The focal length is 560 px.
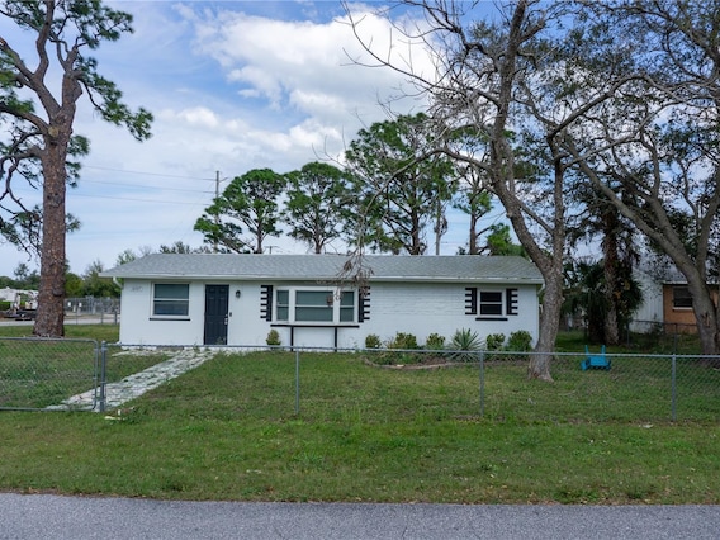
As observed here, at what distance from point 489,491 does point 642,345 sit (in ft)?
56.0

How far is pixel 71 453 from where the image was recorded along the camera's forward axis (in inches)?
252

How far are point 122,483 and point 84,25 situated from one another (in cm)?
1961

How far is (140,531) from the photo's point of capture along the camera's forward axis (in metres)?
4.34

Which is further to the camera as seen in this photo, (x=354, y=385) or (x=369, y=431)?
(x=354, y=385)

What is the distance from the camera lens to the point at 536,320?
17340 millimetres

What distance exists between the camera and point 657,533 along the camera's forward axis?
14.3 feet

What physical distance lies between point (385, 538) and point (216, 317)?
46.6ft

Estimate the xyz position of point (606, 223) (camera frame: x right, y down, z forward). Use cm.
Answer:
(844, -158, 1900)

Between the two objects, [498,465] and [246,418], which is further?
[246,418]

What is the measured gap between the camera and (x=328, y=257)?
1982cm

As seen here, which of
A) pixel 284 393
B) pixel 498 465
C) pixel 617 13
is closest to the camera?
pixel 498 465

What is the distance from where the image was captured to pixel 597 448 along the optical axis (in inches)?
266

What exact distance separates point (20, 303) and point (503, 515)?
1810 inches

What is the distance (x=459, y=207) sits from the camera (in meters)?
30.1

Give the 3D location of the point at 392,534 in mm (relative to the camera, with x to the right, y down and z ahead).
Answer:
(252, 2052, 4326)

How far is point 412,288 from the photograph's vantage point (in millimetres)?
17563

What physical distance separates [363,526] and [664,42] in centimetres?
1421

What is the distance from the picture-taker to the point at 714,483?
18.1 ft

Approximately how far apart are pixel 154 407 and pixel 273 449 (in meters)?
2.98

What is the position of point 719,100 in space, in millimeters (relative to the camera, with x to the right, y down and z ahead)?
(7316, -3444, 11276)

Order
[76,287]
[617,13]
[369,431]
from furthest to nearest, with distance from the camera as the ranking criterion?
[76,287]
[617,13]
[369,431]

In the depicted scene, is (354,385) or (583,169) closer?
(354,385)
